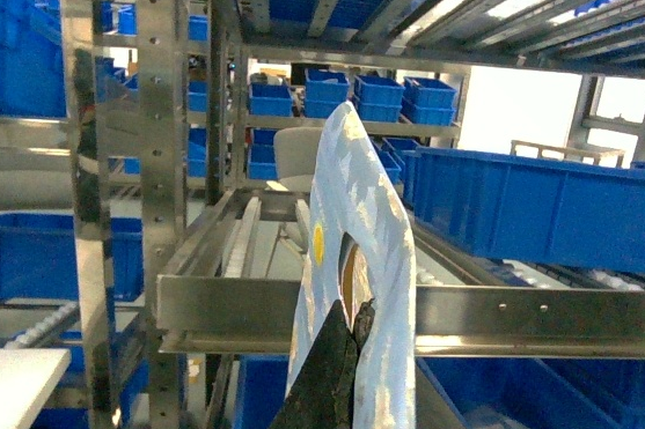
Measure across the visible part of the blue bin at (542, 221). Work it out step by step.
Physical size ≈ 16.9 cm
Edge pixels: (538, 261), (549, 160)
Size in the image = √((549 - 538)² + (261 - 160)²) = 102 px
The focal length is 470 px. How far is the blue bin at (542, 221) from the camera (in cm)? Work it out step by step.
Depth = focal length × physical size / size in the image = 470 × 16.9 / 102 = 77.9 cm
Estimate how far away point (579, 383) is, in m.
1.107
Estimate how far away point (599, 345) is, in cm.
65.1
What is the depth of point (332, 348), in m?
0.077
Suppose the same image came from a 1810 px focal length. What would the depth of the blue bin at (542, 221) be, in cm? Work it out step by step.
Depth = focal length × physical size / size in the image = 1810 × 16.9 / 102 = 299.9 cm
